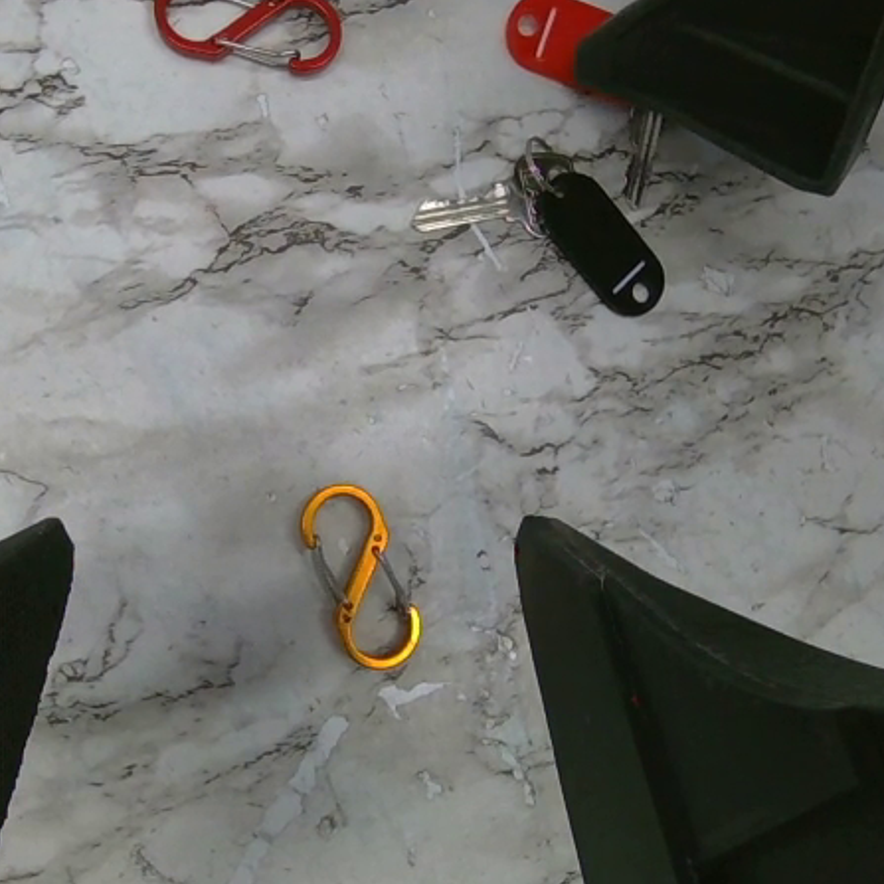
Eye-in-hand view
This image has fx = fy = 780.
<question>If the photo were rotated 180 degrees, which side of the black oblong plastic tag at pixel x=594, y=236 would the orange S-shaped metal clip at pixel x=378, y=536 be on, right or left?</question>
<answer>Right.</answer>
<question>Which of the black oblong plastic tag at pixel x=594, y=236 or the orange S-shaped metal clip survives longer if the picture is cropped upward from its bottom?</question>
<answer>The black oblong plastic tag.</answer>
<question>To slide the black oblong plastic tag at pixel x=594, y=236 toward the centre of the photo, which side of it should you push on, right or left?</question>
<answer>Right.</answer>
<question>To tow the orange S-shaped metal clip farther from the red tag at pixel x=550, y=22, which way should the robot drag it, right or left?</question>
<answer>Left.</answer>
